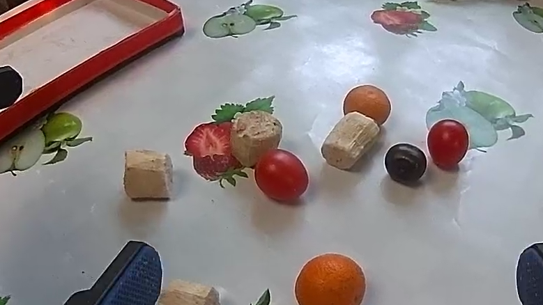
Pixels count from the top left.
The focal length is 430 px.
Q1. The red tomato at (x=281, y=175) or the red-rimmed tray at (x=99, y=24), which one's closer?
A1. the red tomato

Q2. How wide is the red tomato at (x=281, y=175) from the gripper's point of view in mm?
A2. around 35 mm

